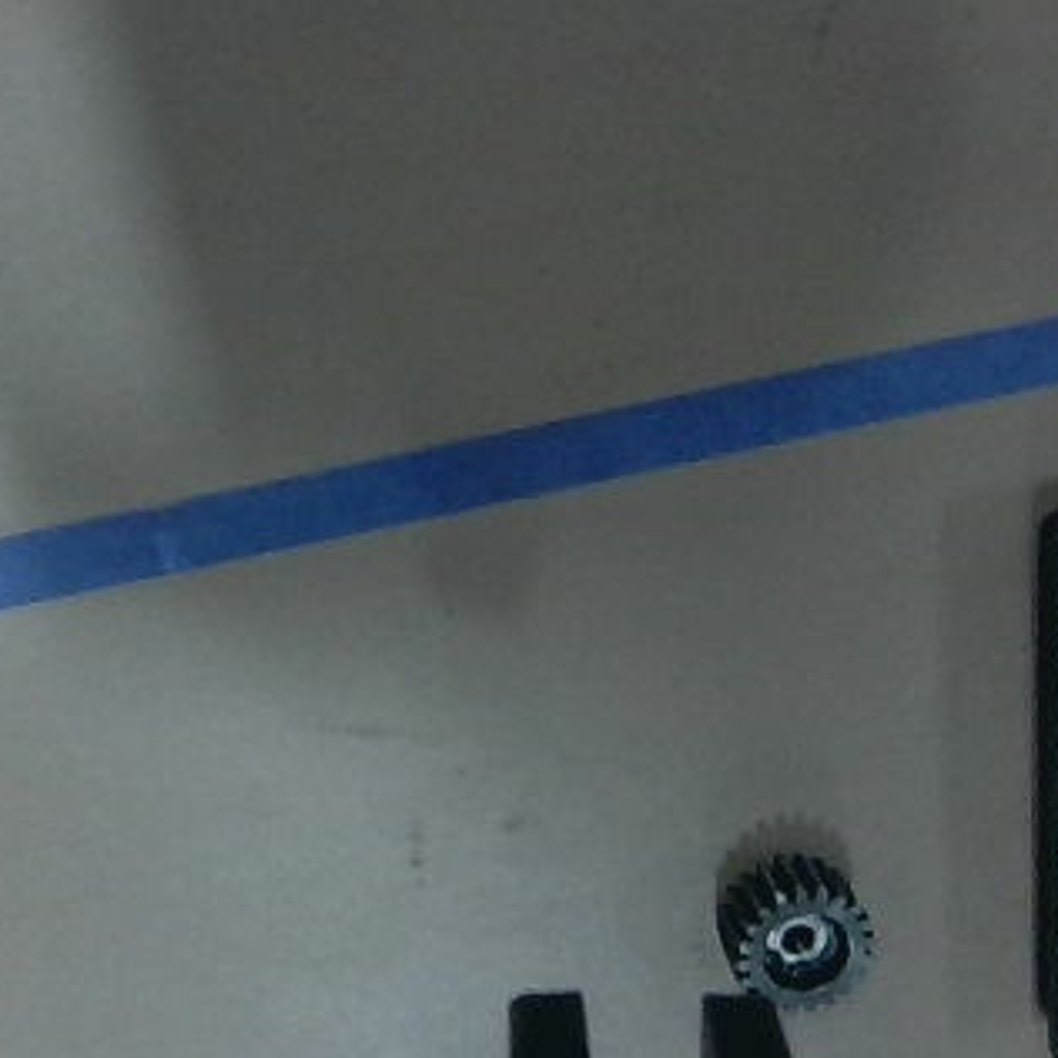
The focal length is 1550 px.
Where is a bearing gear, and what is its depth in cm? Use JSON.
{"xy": [791, 915], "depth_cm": 23.0}
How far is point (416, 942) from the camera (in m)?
0.234
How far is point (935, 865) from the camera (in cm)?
24.2
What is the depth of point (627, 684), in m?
0.227
